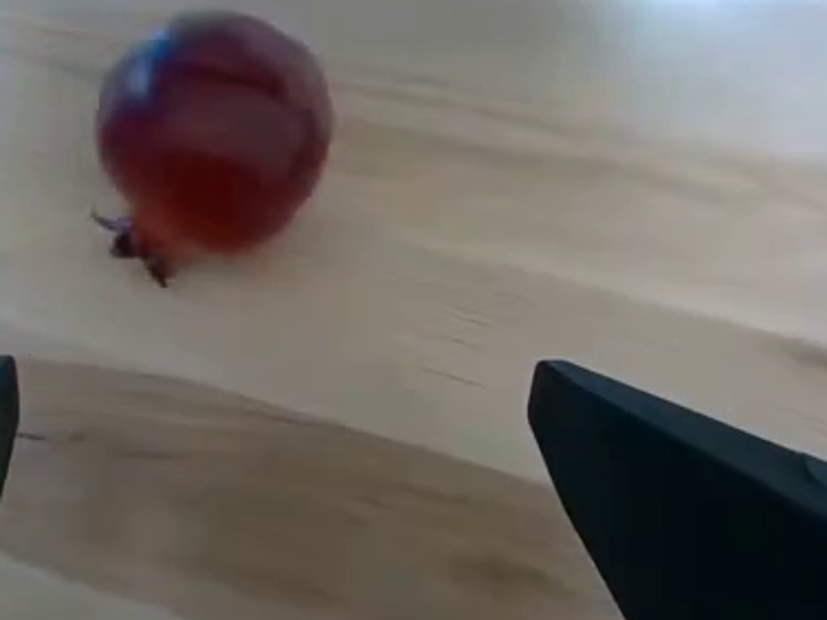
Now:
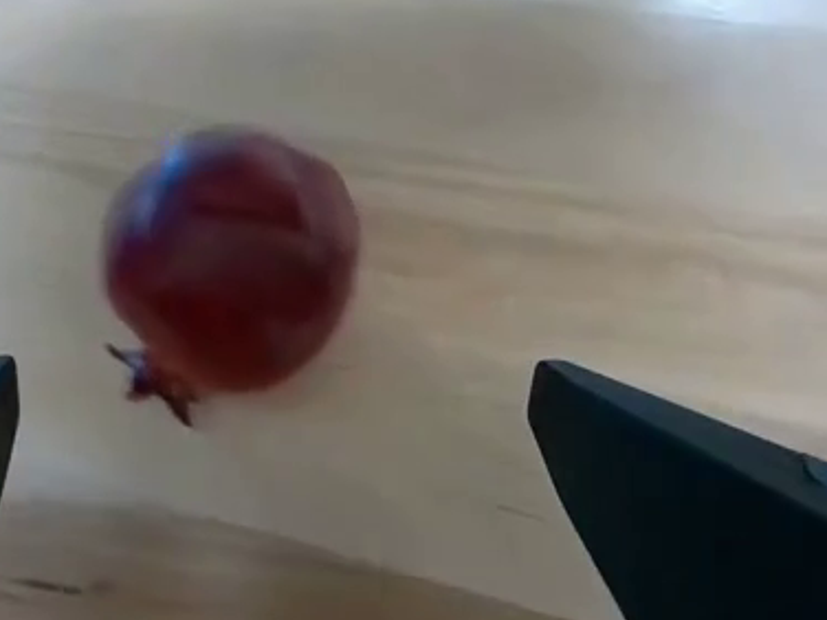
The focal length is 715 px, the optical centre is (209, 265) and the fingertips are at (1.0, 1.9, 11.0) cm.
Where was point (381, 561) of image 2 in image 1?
[334, 417]
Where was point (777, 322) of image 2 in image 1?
[688, 228]
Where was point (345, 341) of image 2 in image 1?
[309, 226]
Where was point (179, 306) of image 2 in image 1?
[168, 166]
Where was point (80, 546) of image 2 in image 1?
[51, 399]
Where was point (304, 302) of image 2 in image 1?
[284, 167]
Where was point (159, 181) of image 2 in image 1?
[155, 52]
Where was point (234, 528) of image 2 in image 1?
[198, 386]
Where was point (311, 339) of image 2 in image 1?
[288, 204]
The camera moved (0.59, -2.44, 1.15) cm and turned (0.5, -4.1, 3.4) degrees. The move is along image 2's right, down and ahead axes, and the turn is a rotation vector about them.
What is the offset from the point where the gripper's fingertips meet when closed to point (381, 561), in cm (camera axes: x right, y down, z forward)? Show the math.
Same point in image 1: (334, 417)
Lens distortion: small
Without the rotation = (334, 417) rotated by (-0.5, 4.1, -3.4) degrees = (397, 417)
Disparity in y = 417 − 561 = -144 px
Pixels from centre = 417 − 265 = 152 px
Depth = (focal length × move down − pixels from centre × move ahead) / disparity = (715 × (-2.44) − 152 × 1.15) / (-144) = (-1744.6 − 174.8) / (-144) = -1919.4 / (-144) = 13.3 cm
Right of the camera = (x − centre x) × depth / focal length = (381 − 209) × 13.3 / 715 = 3.2 cm
Down from the camera = (y − centre y) × depth / focal length = (561 − 265) × 13.3 / 715 = 5.5 cm
Offset = (right, down, depth) − fingertips = (3.2, 5.5, 13.3) − (1.0, 1.9, 11.0) = (2.2, 3.6, 2.3) cm
Between the fingers? no
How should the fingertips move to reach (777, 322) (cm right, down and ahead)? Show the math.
Same point in image 1: (688, 228)
Lens distortion: small
Without the rotation = (688, 228) rotated by (-0.5, 4.1, -3.4) degrees = (763, 201)
Disparity in y = 201 − 322 = -121 px
Pixels from centre = 201 − 265 = -64 px
Depth = (focal length × move down − pixels from centre × move ahead) / disparity = (715 × (-2.44) − (-64) × 1.15) / (-121) = (-1744.6 − (-73.6)) / (-121) = -1671 / (-121) = 13.8 cm
Right of the camera = (x − centre x) × depth / focal length = (777 − 209) × 13.8 / 715 = 11.0 cm
Down from the camera = (y − centre y) × depth / focal length = (322 − 265) × 13.8 / 715 = 1.1 cm
Offset = (right, down, depth) − fingertips = (11.0, 1.1, 13.8) − (1.0, 1.9, 11.0) = (10.0, -0.8, 2.8) cm
Between the fingers? no
